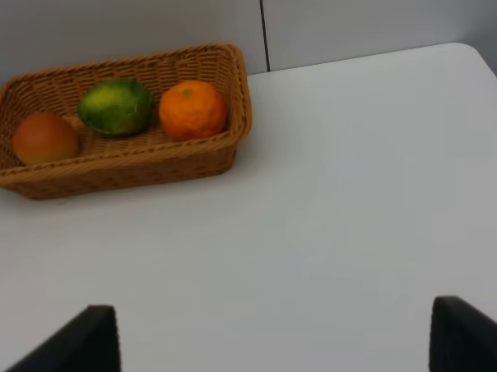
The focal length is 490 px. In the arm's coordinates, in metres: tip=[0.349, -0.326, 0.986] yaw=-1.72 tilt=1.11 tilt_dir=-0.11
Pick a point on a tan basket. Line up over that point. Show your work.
Tan basket: at (118, 168)
Going straight down, the gripper lands: below the image
Error right in the image ~ -0.166 m
Error up in the image ~ 0.307 m
Image right, in the arm's axes = (cos(yaw), sin(yaw)) = (cos(-1.72), sin(-1.72)) = (-0.149, -0.989)
Image up, in the arm's axes = (-sin(yaw), cos(yaw)) = (0.989, -0.149)
Move = error right * image right + error up * image up = -0.166 * (-0.149, -0.989) + 0.307 * (0.989, -0.149) = (0.328, 0.118) m
Target = tip + move = (0.349, -0.326) + (0.328, 0.118) = (0.677, -0.208) m
Distance to move = sqrt(0.328**2 + 0.118**2) = 0.349 m
Lined up already (within 0.02 m)? 0.349 >= 0.02, so no
